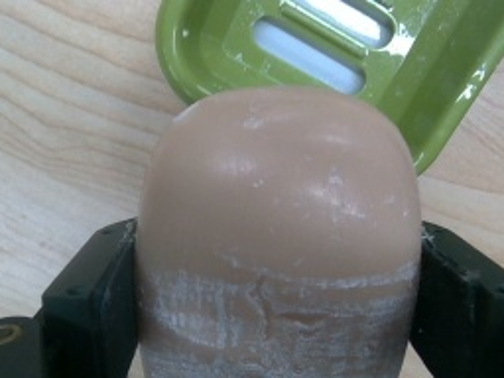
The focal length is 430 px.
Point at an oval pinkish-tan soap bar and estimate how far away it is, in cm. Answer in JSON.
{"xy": [278, 231], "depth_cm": 6.9}
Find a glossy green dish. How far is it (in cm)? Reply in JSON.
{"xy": [416, 67], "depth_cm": 13.7}
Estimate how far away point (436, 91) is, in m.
0.13
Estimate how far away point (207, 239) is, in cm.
7.1
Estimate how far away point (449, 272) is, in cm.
7.7
